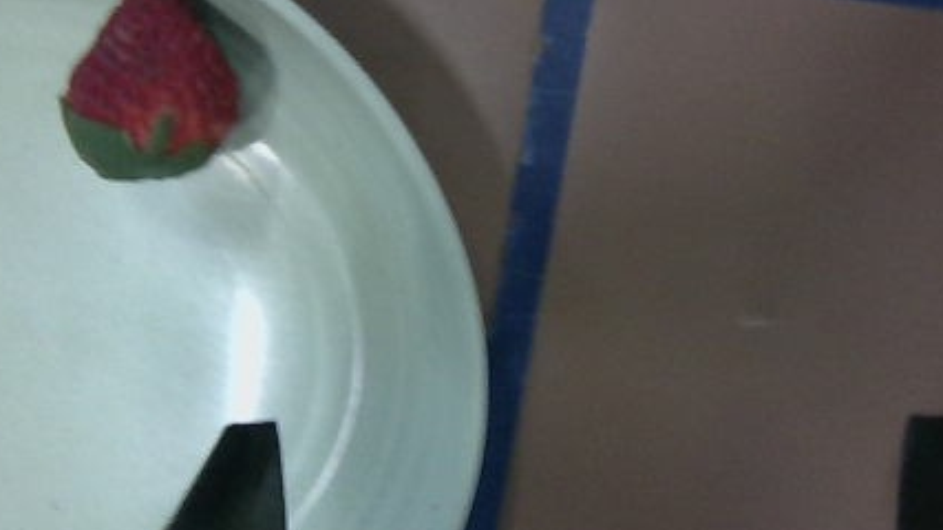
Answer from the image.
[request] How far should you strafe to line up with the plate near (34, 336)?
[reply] Left: 11.5cm
